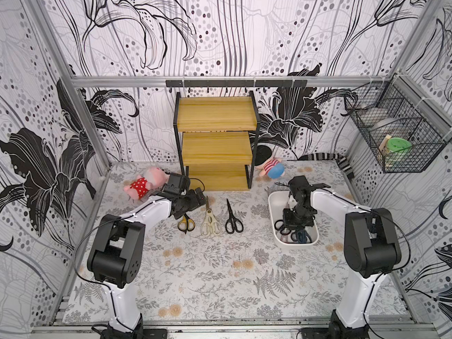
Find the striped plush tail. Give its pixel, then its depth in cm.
(342, 160), 123.4 cm
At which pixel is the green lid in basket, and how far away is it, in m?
(394, 144), 0.810 m
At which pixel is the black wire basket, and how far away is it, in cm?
(399, 126), 80.1 cm
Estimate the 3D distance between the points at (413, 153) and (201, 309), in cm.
85.4
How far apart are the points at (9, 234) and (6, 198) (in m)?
0.100
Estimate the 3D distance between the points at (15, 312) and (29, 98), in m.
0.624
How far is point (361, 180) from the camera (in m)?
1.172
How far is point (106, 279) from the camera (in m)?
0.547
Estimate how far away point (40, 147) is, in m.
0.809
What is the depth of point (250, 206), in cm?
107.7
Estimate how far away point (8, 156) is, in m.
0.676
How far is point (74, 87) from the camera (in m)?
0.940
